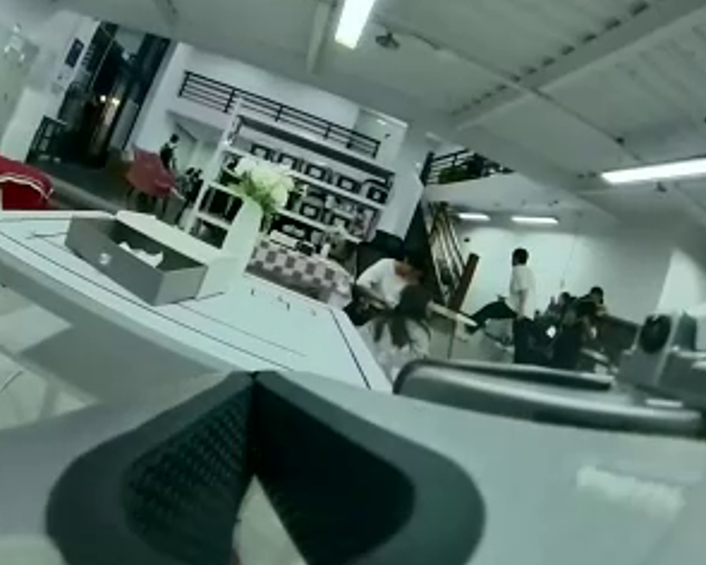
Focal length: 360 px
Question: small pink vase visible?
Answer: No.

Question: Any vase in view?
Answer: Yes.

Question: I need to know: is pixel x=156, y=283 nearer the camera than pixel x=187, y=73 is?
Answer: Yes.

